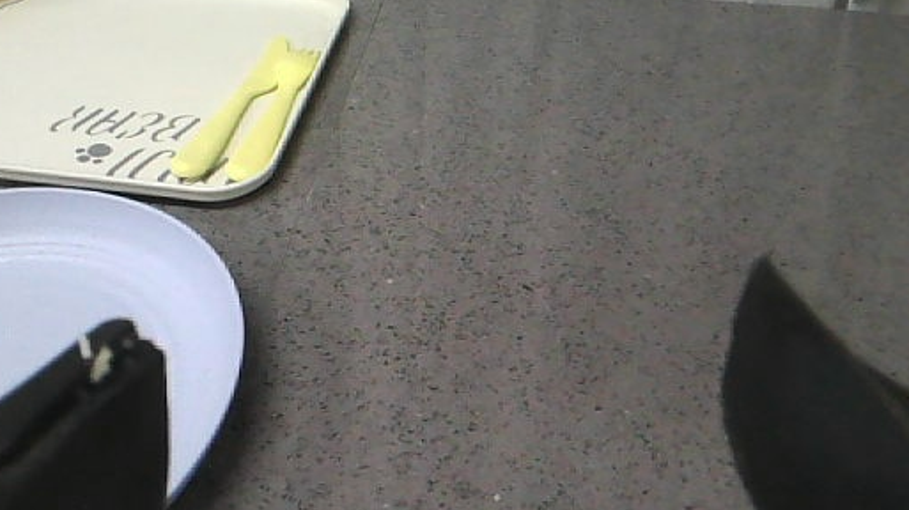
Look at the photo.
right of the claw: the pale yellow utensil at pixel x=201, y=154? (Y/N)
N

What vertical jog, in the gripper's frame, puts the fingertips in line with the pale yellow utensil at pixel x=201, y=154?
down by 115 millimetres

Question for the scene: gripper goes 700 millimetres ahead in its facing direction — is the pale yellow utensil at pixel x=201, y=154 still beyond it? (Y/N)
N

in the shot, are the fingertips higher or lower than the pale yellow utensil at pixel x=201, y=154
lower

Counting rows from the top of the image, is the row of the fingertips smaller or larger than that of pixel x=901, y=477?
smaller

